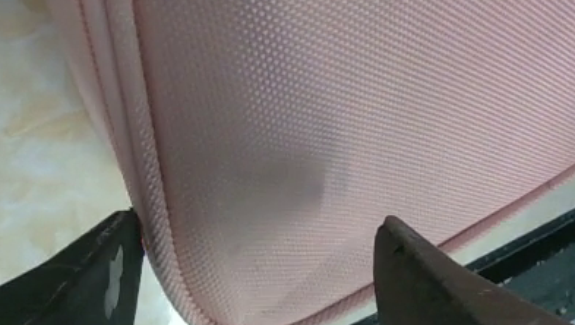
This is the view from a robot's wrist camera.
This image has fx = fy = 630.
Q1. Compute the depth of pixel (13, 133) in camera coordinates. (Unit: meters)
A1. 0.204

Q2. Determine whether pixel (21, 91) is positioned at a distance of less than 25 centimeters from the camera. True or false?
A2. true

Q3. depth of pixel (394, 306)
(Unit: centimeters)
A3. 12.6

